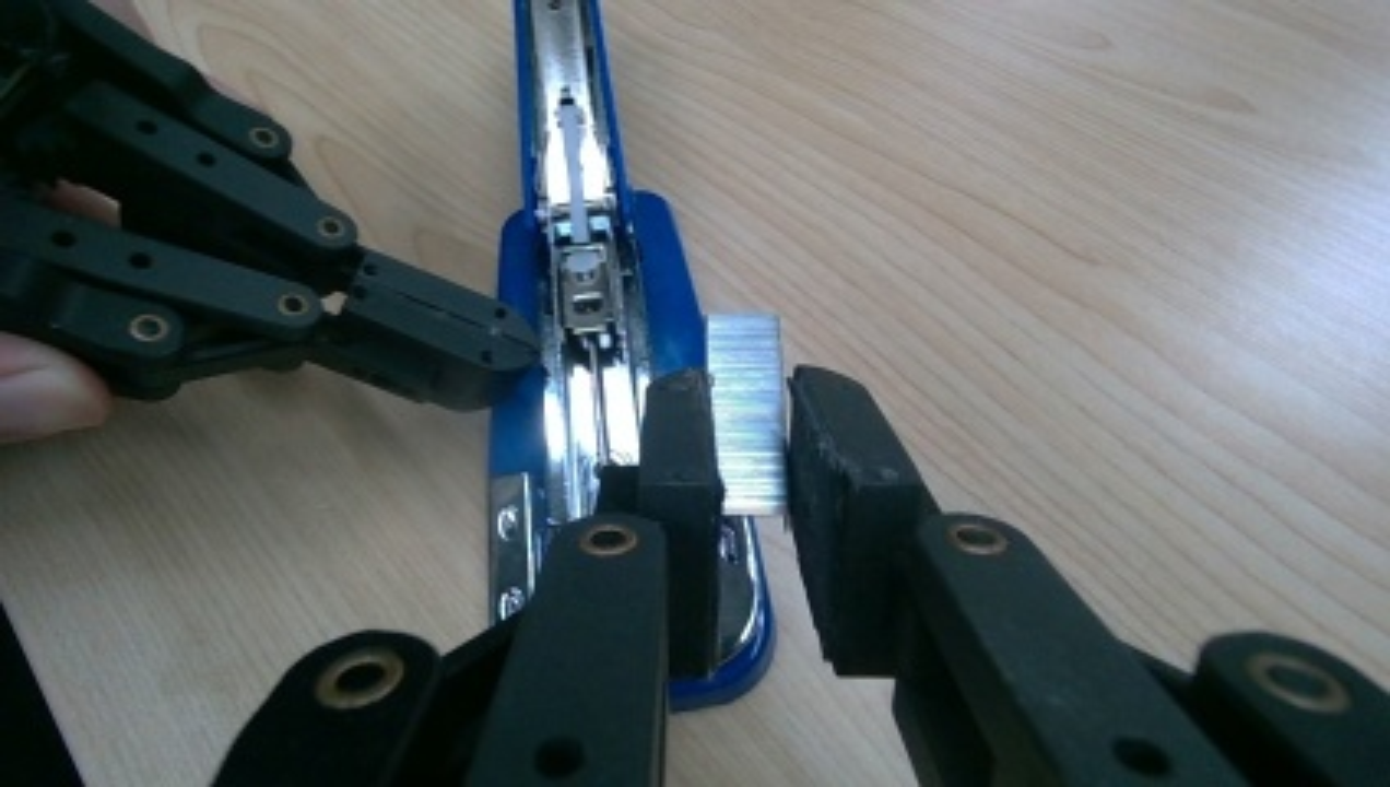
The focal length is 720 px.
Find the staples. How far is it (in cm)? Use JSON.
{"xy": [745, 421], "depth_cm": 9.5}
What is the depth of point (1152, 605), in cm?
15.1
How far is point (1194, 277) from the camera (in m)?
0.196
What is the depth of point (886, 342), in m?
0.187
